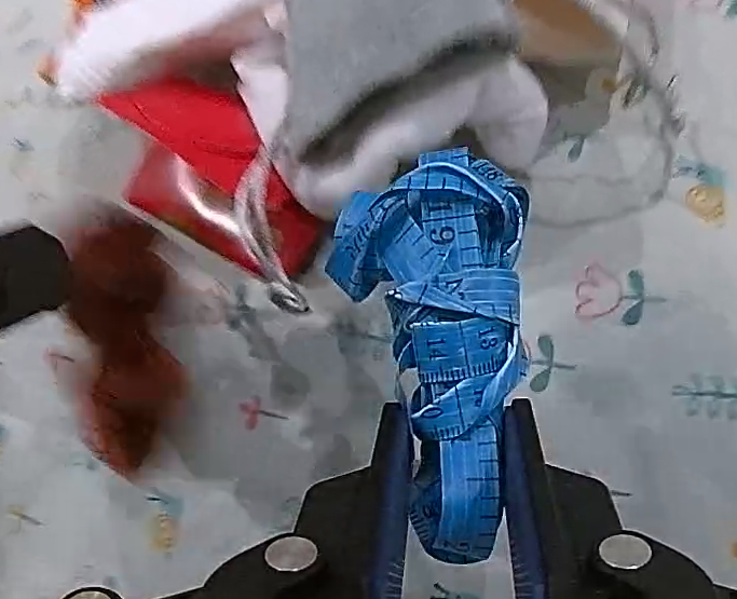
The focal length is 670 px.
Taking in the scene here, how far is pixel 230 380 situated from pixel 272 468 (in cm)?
3.2

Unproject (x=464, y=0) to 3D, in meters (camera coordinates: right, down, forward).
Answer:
(0.021, -0.070, 0.145)

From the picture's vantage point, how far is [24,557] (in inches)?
8.63

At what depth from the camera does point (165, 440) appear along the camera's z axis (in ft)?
0.687

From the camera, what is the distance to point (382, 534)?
84 mm

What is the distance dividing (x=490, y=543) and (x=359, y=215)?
0.068 metres

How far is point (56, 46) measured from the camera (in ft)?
1.025

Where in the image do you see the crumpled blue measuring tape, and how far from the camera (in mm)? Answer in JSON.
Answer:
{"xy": [455, 314], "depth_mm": 120}

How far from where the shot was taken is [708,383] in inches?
6.04

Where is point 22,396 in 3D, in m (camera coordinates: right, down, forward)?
(-0.141, 0.040, 0.243)

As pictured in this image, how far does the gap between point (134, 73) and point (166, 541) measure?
156 millimetres

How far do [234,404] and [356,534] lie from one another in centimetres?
12.6

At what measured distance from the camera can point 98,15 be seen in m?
0.230

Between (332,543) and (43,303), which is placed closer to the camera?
(332,543)

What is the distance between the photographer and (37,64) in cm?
31.4

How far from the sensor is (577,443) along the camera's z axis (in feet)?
0.534

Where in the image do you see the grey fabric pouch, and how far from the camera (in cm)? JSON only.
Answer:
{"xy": [396, 7], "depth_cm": 16.0}

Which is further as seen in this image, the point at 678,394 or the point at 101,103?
the point at 101,103
